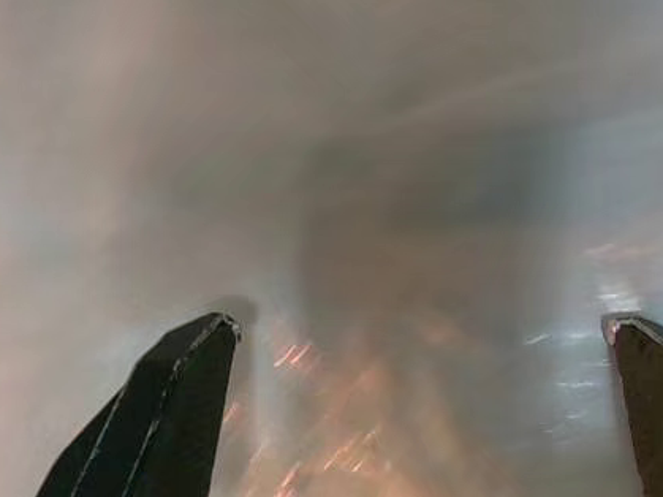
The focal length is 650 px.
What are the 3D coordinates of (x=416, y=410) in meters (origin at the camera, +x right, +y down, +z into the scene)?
(0.016, 0.030, 0.118)

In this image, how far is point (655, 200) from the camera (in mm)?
103

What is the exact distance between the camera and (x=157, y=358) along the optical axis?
0.09 m

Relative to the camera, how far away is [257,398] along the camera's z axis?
12.1 centimetres

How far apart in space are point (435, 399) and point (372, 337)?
0.02 meters

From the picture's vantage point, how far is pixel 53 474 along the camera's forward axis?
7.2 cm

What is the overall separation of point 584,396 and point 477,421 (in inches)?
0.78

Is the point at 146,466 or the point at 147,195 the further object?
the point at 147,195

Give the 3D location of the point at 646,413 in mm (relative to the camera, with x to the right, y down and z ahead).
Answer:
(46, 24, 92)

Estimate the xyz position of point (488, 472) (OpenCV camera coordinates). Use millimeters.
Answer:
(30, 42, 120)

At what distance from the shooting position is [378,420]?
12.1cm

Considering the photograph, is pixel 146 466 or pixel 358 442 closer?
pixel 146 466

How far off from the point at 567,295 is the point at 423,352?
0.089 ft

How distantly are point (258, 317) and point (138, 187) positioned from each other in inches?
1.18

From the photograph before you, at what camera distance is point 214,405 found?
95 mm

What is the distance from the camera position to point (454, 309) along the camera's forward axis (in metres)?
0.11

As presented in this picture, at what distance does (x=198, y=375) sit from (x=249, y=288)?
1.11 inches

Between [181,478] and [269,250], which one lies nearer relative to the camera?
[181,478]

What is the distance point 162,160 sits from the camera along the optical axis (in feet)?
0.35

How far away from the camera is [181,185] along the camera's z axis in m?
0.11

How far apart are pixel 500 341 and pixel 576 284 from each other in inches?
0.65
